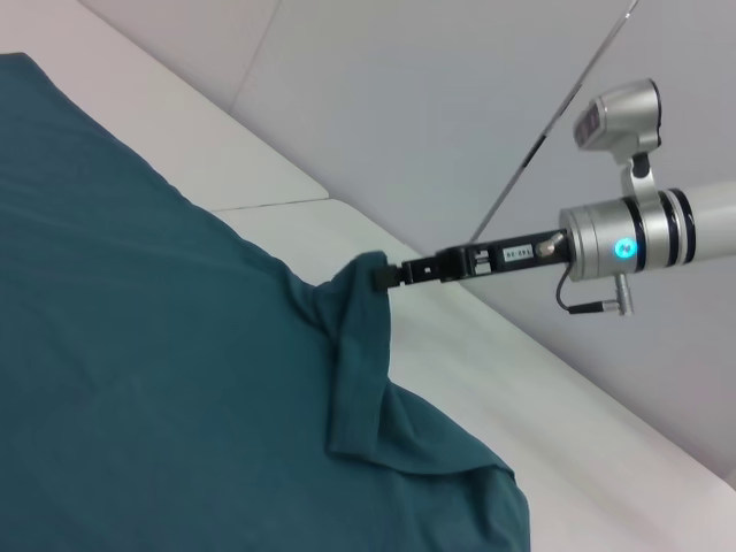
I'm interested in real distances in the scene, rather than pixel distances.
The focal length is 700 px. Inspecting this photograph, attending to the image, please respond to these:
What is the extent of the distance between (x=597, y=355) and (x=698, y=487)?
0.572 feet

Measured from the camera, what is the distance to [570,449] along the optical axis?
0.640 meters

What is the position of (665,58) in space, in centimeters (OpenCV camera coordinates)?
(32.2, -23.5, 74.8)

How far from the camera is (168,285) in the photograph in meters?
0.513

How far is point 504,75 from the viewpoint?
813mm

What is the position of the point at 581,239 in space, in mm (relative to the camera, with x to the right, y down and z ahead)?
(155, -28, 493)

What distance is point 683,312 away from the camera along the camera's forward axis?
2.563ft

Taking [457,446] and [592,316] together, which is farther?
[592,316]

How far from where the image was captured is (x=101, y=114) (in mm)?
728

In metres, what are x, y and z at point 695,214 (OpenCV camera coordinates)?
(0.229, -0.045, 0.483)

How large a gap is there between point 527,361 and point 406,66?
1.254 feet

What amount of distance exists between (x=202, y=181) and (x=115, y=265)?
9.32 inches

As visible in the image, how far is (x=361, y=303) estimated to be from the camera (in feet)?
1.835

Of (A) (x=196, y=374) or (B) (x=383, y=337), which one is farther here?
(B) (x=383, y=337)

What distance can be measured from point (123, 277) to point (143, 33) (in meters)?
0.627

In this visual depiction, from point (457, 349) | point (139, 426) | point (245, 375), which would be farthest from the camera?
point (457, 349)

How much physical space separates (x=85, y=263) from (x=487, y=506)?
320 millimetres

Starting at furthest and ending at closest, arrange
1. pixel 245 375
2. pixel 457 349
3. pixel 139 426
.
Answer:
pixel 457 349, pixel 245 375, pixel 139 426

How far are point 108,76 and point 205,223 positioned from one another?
1.054 feet

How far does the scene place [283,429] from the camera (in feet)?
1.449

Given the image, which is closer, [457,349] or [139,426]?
[139,426]

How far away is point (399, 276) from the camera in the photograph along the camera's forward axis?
54.5cm

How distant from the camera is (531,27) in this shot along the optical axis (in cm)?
79.3
